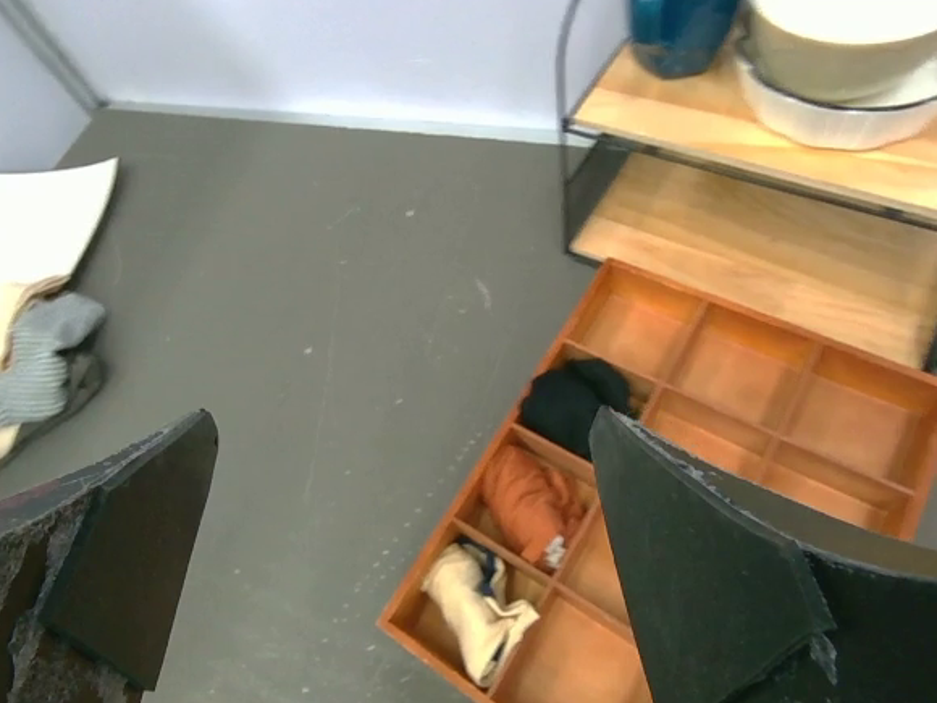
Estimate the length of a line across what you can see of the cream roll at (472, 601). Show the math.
Real size ≈ 8.2 cm
Edge pixels: (441, 555), (509, 653)
Apparent size = √((509 - 441)² + (653 - 555)²) = 119 px
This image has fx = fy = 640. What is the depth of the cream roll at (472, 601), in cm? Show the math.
Distance = focal length × real size / apparent size = 640 × 8.2 / 119 = 44.1 cm
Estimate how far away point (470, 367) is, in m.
0.572
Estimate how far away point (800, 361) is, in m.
0.491
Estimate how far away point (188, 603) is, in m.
0.525
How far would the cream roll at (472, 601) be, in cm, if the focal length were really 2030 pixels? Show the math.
Distance = focal length × real size / apparent size = 2030 × 8.2 / 119 = 139.9 cm
